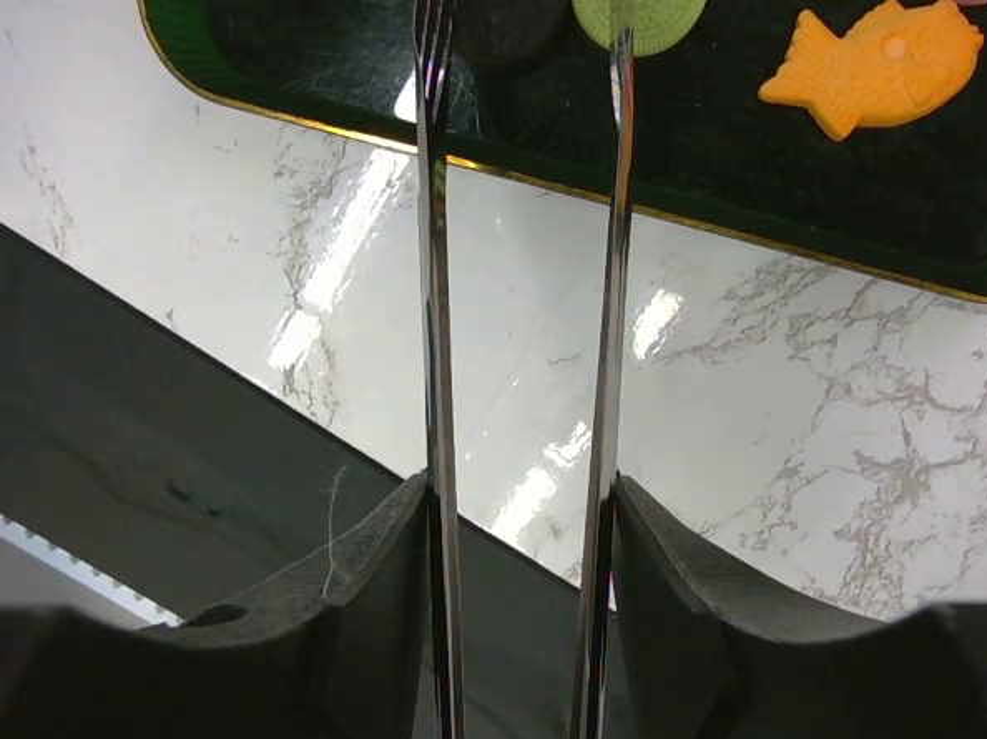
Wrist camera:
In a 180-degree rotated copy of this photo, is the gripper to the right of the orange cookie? yes
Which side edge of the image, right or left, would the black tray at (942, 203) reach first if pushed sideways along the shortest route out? right
